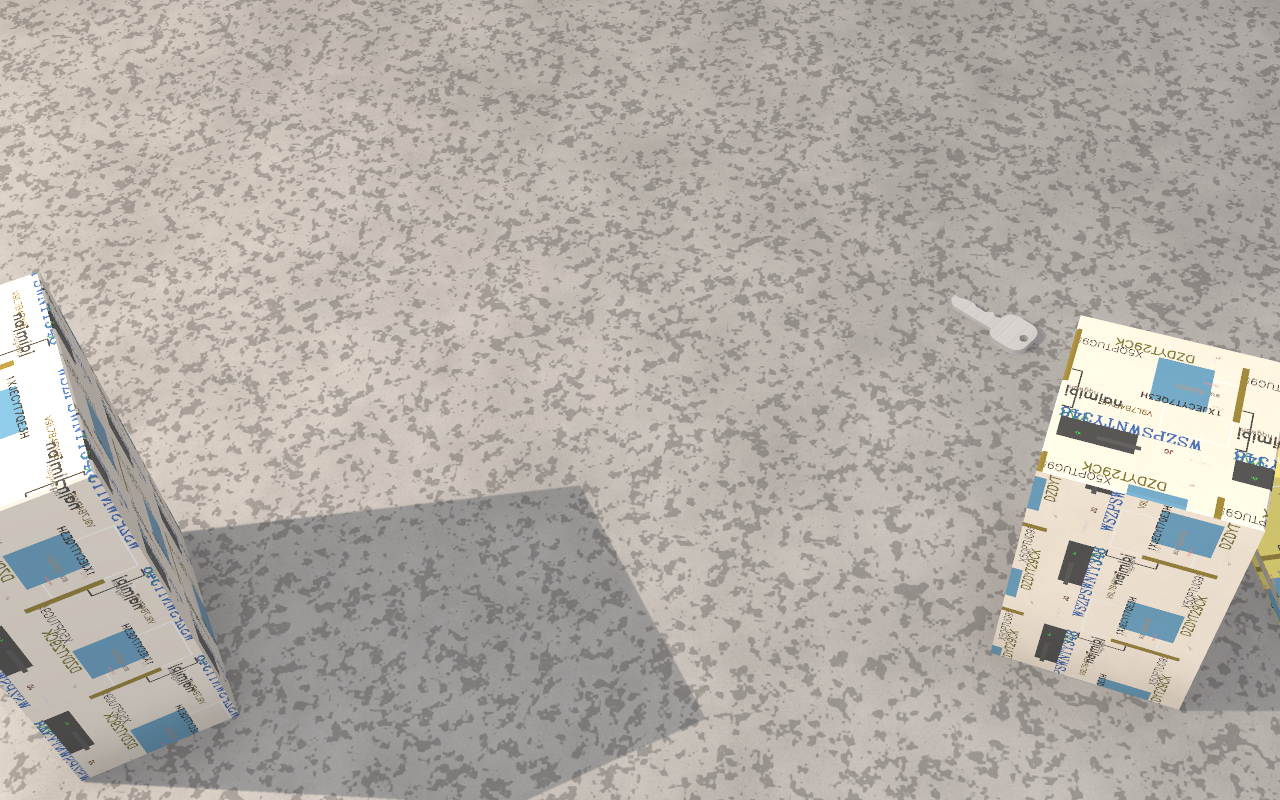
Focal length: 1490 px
Q: The box at pixel (x=1142, y=510) and the key at pixel (x=999, y=328): how much farther off is the second one? Use mm.
A: 198 millimetres behind.
Q: Between the spot at pixel (x=986, y=165) and the spot at pixel (x=181, y=640), which is further from where the shot was taken?
A: The spot at pixel (x=986, y=165) is the farther one.
Q: How long would a straight line from the box at pixel (x=1142, y=510) to the key at pixel (x=999, y=328) be? Use mm.
A: 209 millimetres
